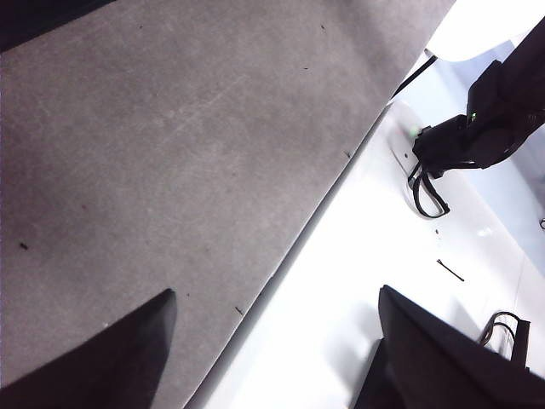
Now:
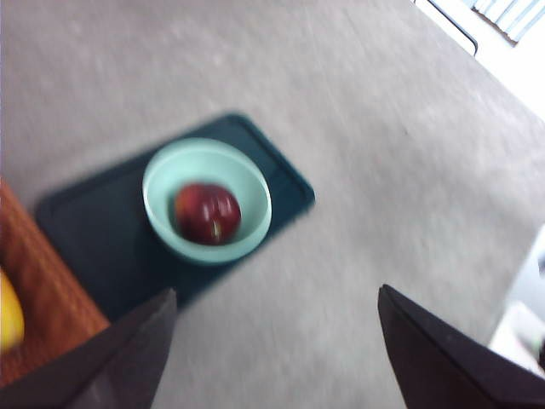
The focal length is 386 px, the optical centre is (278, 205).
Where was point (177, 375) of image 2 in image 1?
[24, 121]
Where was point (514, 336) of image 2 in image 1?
[397, 127]
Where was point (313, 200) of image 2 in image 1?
out of view
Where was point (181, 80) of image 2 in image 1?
out of view
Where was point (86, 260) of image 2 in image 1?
out of view
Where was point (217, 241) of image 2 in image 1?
out of view
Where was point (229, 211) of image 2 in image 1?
out of view
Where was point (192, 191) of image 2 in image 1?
out of view
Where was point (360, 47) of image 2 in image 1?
out of view
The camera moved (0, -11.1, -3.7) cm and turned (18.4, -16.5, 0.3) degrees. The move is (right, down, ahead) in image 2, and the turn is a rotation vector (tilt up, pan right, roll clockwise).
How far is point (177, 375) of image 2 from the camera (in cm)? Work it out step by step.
Same point in image 1: (24, 121)
Lens distortion: small
With the camera's turn undone = (24, 121) rotated by (-18.4, 16.5, -0.3) degrees = (164, 251)
Parallax in y = 251 − 375 = -124 px
Pixels from centre = 251 − 205 = 46 px
Depth = (focal length × move down − pixels from centre × move ahead) ÷ parallax = (386 × (-11.1) − 46 × (-3.7)) ÷ (-124) = (-4284.6 − (-170.2)) ÷ (-124) = -4114.4 ÷ (-124) = 33.2 cm
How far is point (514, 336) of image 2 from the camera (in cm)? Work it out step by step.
Same point in image 1: (397, 127)
Lens distortion: small
With the camera's turn undone = (397, 127) rotated by (-18.4, 16.5, -0.3) degrees = (532, 250)
Parallax in y = 250 − 336 = -86 px
Pixels from centre = 250 − 205 = 45 px
Depth = (focal length × move down − pixels from centre × move ahead) ÷ parallax = (386 × (-11.1) − 45 × (-3.7)) ÷ (-86) = (-4284.6 − (-166.5)) ÷ (-86) = -4118.1 ÷ (-86) = 47.9 cm
